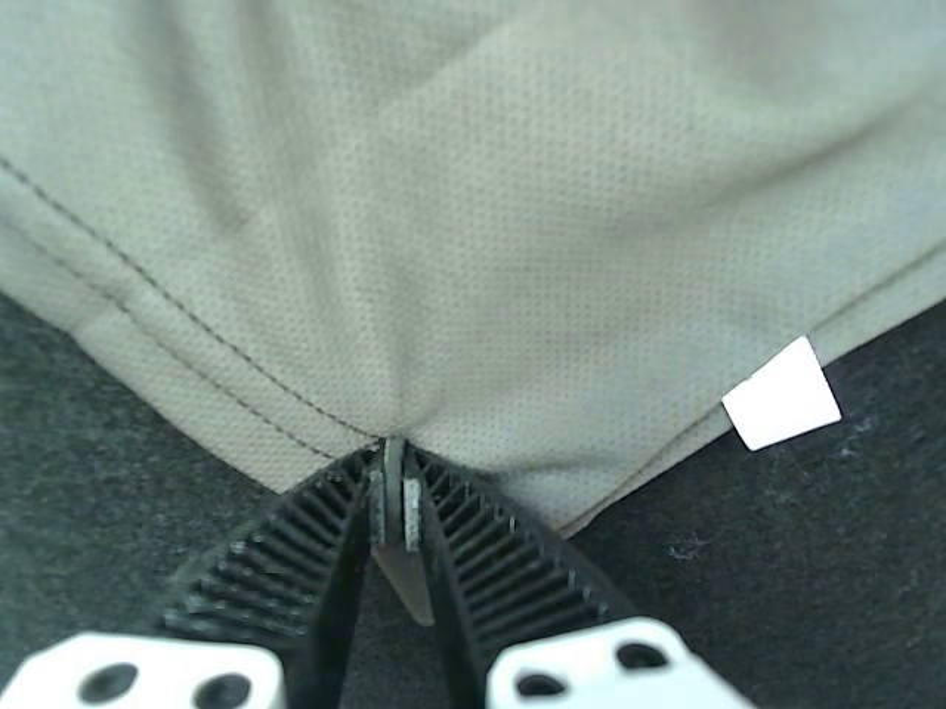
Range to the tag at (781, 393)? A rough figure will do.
14 cm.
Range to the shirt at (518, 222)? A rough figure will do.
13 cm.
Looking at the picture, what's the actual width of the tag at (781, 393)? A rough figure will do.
2 cm.
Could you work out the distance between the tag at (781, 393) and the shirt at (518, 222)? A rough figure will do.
7 cm.
